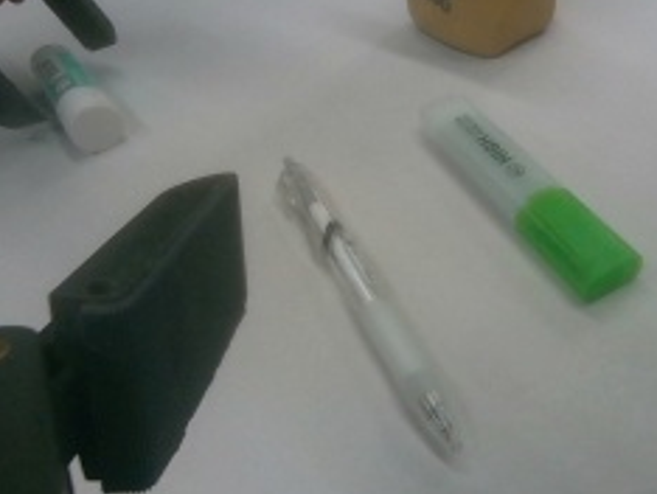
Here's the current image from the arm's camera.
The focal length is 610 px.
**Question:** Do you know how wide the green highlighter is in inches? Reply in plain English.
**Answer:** Maybe 0.9 inches.

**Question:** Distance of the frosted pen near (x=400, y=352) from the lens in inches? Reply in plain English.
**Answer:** It's roughly 7.4 inches from the lens.

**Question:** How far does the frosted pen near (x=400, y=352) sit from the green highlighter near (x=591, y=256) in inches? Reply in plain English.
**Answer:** That's roughly 2.7 inches.

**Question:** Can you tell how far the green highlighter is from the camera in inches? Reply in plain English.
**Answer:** That's 7.8 inches.

